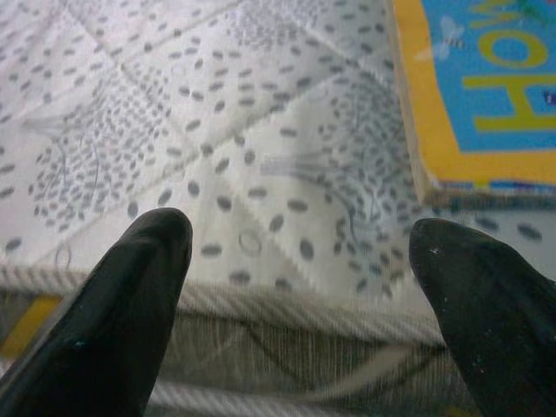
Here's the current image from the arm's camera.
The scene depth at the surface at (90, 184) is 0.174 metres.
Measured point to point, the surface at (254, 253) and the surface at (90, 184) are 0.094 metres apart.
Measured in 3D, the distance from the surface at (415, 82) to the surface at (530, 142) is 0.058 metres.
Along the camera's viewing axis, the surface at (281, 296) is 0.133 metres out.
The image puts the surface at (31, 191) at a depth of 0.178 metres.
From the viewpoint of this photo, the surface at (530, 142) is 0.147 metres away.
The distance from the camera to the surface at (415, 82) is 0.175 metres.
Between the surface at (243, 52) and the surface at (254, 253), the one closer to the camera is the surface at (254, 253).
